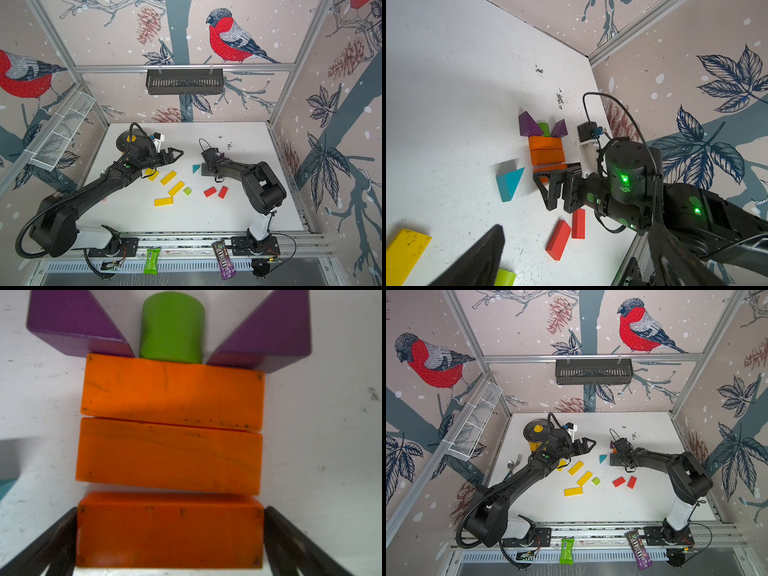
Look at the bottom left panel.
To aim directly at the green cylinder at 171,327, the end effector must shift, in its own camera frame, up.
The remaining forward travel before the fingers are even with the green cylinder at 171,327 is 3 cm.
